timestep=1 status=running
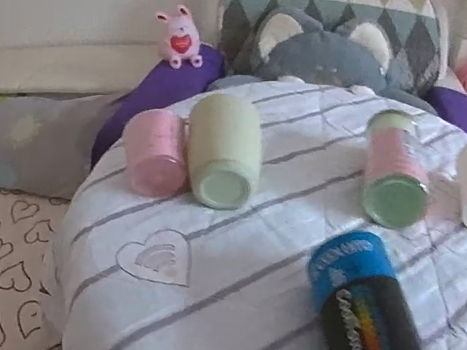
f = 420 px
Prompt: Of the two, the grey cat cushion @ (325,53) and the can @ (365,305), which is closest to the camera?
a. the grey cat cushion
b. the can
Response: b

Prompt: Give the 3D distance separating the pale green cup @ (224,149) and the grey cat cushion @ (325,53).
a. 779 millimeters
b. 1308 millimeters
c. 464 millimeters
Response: a

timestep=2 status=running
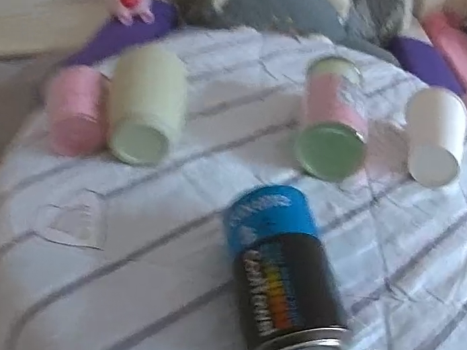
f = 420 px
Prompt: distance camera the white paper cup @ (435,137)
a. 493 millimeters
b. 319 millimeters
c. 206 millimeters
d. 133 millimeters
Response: b

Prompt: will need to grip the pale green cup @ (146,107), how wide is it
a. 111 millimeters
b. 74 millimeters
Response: b

